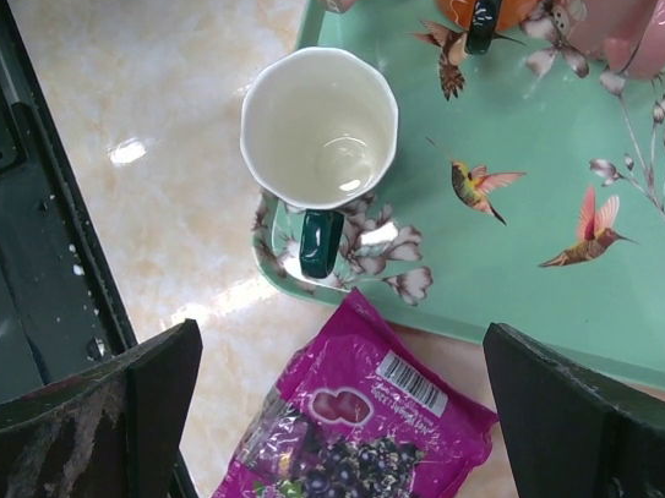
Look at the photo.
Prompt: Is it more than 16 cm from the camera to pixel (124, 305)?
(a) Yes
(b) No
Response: a

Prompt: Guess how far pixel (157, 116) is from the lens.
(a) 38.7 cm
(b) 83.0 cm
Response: a

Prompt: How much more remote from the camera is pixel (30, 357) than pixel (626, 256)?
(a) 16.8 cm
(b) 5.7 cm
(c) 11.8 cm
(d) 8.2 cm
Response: b

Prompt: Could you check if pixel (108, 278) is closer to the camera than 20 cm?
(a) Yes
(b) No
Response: b

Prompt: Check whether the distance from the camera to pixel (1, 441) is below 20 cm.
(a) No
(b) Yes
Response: b

